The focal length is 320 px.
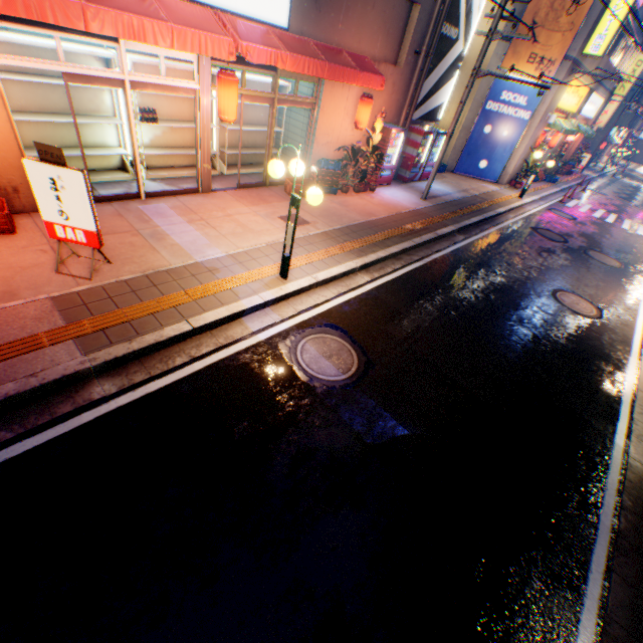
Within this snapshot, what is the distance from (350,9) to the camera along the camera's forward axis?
8.99 m

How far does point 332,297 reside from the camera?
6.75m

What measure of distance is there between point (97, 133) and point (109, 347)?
666 cm

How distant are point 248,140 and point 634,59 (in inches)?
1223

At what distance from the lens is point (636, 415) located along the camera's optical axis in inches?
233

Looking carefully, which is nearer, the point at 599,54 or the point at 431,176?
the point at 431,176

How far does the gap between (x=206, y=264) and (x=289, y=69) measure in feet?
16.7

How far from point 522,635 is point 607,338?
295 inches

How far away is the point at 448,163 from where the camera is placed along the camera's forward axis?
1773cm

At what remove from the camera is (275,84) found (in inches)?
340

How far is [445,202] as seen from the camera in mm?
13352

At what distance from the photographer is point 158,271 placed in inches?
231

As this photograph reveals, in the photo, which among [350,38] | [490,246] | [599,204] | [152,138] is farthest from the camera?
[599,204]

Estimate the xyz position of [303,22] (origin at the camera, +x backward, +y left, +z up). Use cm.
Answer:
(-831, 45, 773)

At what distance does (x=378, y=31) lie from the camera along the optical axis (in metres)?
10.1

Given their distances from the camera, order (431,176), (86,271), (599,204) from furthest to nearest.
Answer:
(599,204), (431,176), (86,271)

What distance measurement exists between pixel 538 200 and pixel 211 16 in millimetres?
18871

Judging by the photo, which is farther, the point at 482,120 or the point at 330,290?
the point at 482,120

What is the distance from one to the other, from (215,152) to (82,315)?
724 centimetres

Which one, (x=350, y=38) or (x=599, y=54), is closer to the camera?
(x=350, y=38)

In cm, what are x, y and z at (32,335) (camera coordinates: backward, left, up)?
(-427, 384, -18)

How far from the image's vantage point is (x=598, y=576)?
3.66 m

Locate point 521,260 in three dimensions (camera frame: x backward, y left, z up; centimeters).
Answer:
(-1070, -667, 202)
